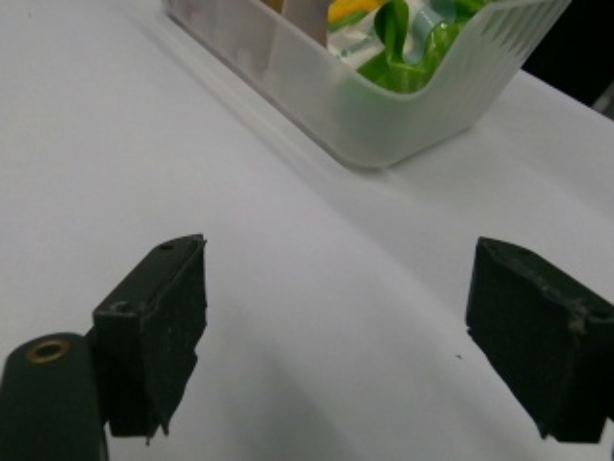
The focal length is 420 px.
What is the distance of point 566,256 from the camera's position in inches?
8.55

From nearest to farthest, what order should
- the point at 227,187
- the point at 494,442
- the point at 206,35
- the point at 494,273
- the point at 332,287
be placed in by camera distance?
the point at 494,273 < the point at 494,442 < the point at 332,287 < the point at 227,187 < the point at 206,35

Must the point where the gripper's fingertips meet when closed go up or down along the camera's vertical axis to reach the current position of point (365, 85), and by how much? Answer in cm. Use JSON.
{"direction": "up", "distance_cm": 7.1}

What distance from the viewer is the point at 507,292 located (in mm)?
86

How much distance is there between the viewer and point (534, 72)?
1.258 meters

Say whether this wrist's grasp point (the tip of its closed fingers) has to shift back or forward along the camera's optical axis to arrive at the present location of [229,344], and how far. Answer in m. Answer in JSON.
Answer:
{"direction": "forward", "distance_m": 0.032}

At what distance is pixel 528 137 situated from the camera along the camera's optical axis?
0.292 metres

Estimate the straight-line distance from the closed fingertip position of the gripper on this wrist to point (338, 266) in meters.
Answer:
0.067

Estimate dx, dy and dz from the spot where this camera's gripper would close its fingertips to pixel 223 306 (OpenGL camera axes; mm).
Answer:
(-37, -22, -42)

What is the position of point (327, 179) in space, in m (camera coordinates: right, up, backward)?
(0.010, 0.026, -0.214)

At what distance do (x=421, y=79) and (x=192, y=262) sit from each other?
136mm

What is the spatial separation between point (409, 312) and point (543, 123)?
225 millimetres

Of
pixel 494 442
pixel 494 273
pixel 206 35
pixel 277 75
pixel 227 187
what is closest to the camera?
pixel 494 273

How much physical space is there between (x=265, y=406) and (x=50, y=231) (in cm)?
10.6

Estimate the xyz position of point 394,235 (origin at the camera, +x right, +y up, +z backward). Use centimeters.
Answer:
(4.1, -0.2, -19.8)

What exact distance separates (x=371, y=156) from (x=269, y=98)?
0.078m

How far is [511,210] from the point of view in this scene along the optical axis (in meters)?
0.233

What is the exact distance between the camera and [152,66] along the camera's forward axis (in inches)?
9.76

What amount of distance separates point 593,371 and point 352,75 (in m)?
0.155

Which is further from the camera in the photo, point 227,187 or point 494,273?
point 227,187

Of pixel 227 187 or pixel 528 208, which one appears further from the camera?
pixel 528 208

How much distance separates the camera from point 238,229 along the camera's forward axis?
0.591 feet

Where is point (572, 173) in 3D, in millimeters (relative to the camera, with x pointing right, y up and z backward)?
(172, 37, -273)

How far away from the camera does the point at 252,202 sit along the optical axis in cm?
19.2

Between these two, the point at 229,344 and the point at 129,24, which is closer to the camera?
the point at 229,344

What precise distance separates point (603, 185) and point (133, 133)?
0.287m

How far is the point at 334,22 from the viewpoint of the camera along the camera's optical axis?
0.201 metres
